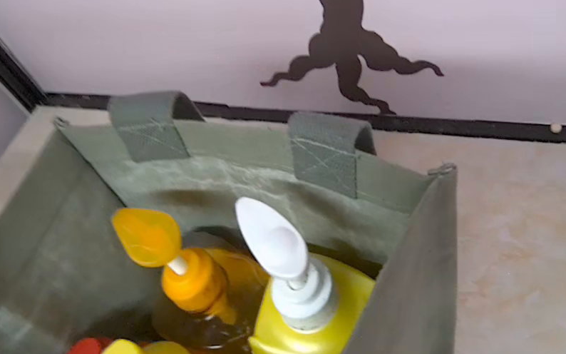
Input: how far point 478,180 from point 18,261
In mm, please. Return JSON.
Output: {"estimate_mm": 456}
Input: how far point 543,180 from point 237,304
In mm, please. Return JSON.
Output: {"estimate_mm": 377}
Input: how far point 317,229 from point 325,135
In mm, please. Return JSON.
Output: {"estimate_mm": 76}
